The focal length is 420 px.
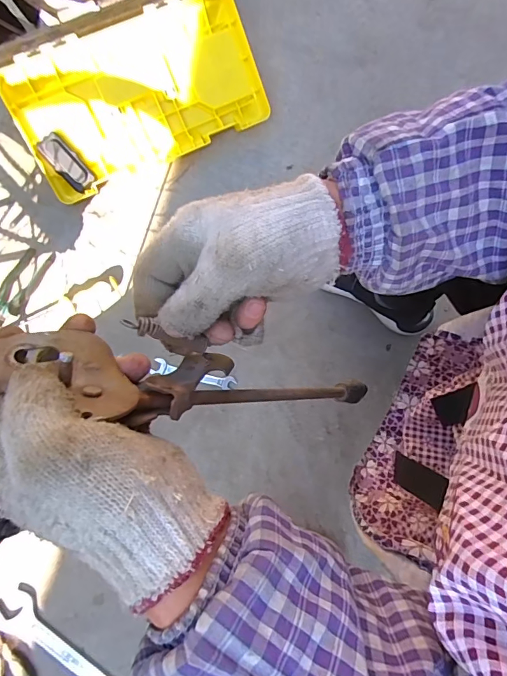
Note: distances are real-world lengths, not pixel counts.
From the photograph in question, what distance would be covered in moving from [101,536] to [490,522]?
17.0 cm

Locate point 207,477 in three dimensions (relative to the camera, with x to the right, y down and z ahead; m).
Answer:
(-0.080, 0.245, 0.732)

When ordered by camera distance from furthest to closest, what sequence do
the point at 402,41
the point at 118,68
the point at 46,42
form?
the point at 402,41 → the point at 118,68 → the point at 46,42

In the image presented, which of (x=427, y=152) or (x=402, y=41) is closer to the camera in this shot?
(x=427, y=152)

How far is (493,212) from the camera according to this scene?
0.26 meters

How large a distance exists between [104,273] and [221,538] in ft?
2.24

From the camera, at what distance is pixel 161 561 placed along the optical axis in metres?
0.18

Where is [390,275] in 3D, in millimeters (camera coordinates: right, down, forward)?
(87, -40, 264)

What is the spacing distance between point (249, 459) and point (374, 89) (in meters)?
0.81

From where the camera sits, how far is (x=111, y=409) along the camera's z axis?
207mm

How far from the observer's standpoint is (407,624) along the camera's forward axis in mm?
217

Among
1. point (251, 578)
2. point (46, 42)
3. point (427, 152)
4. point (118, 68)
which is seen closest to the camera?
point (251, 578)

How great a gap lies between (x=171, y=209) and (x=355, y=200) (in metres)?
0.63

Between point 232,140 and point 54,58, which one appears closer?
point 54,58

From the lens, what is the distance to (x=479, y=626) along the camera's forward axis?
177 millimetres

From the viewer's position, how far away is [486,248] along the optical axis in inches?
10.73

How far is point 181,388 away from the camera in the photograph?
0.824 feet

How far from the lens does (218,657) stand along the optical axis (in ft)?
0.52

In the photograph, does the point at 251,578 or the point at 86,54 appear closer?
the point at 251,578

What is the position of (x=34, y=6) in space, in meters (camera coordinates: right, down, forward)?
(-0.438, -0.663, 0.829)

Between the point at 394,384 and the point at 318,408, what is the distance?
15.0 cm

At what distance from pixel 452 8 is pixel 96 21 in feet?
2.54

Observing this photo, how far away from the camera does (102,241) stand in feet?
2.64
